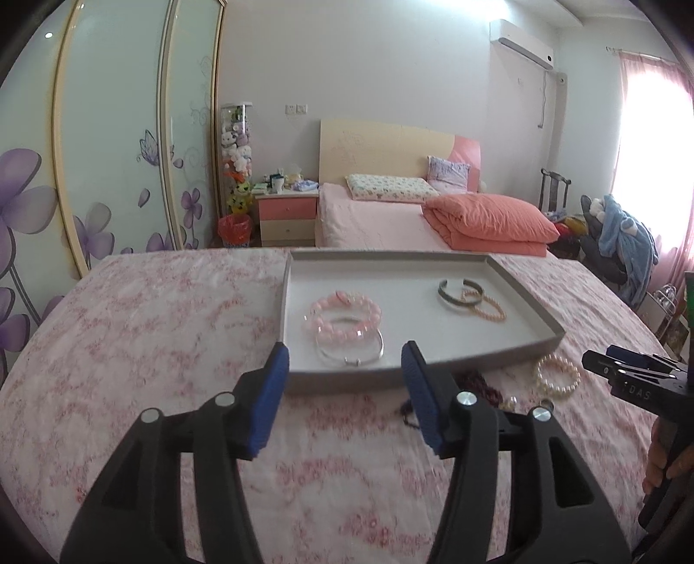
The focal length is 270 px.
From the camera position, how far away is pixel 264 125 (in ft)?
5.93

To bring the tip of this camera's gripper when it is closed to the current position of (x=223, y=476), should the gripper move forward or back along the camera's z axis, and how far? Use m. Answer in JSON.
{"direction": "back", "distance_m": 0.085}

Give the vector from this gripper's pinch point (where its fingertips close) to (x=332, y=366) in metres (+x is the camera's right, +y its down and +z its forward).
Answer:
(-0.012, 0.042, 0.108)

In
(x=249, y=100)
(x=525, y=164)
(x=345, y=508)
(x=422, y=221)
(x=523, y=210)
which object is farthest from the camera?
(x=525, y=164)

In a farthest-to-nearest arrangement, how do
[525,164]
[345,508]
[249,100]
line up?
1. [525,164]
2. [249,100]
3. [345,508]

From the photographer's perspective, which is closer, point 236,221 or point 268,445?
point 268,445

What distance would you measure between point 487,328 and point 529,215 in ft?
4.13

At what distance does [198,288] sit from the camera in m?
0.33

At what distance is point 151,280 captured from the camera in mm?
336

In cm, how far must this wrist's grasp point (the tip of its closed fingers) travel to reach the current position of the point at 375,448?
10.2

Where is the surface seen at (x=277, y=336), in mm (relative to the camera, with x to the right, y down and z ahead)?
(-71, 55, 269)

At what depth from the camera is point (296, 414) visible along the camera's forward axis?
0.636ft

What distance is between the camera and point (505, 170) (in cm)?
224.8

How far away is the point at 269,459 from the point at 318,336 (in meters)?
0.14

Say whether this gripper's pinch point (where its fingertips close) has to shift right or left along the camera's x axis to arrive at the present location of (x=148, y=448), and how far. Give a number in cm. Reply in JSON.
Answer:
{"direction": "left", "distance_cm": 5.4}

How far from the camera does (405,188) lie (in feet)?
5.94

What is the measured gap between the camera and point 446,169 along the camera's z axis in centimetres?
199.0

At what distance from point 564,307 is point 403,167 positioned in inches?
79.42

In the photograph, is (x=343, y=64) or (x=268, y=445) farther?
(x=343, y=64)

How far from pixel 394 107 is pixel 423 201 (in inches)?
35.36

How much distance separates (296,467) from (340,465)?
31mm

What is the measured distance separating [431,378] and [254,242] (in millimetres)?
2123

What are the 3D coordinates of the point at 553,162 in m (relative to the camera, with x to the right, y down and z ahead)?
(2.407, -1.395, 2.156)

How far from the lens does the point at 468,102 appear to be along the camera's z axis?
1.85m

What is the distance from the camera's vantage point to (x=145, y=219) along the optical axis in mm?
1008

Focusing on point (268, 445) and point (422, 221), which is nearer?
point (268, 445)

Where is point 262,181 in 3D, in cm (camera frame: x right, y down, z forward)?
(-70.5, -85.2, 205.1)
